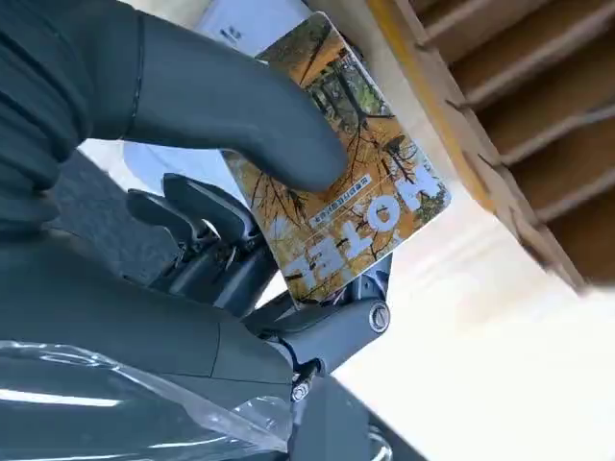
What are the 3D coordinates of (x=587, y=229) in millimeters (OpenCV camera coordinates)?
(117, -1, 164)

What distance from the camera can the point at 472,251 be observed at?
294 mm

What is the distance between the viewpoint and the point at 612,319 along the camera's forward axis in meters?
0.328

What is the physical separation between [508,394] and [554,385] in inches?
1.73

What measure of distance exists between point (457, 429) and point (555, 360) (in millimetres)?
113

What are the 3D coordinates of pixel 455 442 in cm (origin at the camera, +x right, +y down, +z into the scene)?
(14.5, 20.8, 39.3)

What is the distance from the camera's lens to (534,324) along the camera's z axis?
327 mm

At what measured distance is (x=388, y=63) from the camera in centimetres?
24.1

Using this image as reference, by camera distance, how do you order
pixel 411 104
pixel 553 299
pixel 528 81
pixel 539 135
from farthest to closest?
pixel 553 299 → pixel 411 104 → pixel 528 81 → pixel 539 135

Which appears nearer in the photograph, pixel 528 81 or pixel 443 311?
pixel 528 81

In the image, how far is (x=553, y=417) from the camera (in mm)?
384

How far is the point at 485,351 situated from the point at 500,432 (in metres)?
0.114

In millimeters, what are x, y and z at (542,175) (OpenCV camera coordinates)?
(95, -22, 160)

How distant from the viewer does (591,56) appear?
0.164 m

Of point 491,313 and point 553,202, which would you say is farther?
point 491,313

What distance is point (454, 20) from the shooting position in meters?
0.145

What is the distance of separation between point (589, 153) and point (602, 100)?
0.023 meters

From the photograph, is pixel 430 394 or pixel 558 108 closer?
pixel 558 108

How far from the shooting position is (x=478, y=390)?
0.361 metres

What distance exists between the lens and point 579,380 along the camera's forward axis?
0.362m

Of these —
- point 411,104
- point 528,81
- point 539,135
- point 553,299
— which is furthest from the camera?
point 553,299

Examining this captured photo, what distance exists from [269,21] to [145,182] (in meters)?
0.112

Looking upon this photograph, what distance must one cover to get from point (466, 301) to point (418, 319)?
1.57 inches
